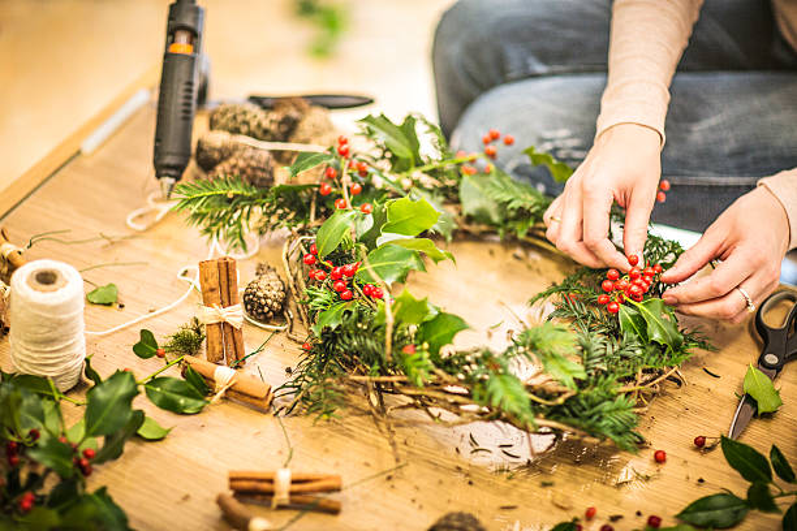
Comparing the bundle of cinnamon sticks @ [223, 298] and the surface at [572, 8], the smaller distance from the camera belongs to the bundle of cinnamon sticks @ [223, 298].
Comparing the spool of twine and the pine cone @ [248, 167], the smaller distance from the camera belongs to the spool of twine.
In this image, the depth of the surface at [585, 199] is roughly 67 cm.
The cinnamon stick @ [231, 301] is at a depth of 64 cm.
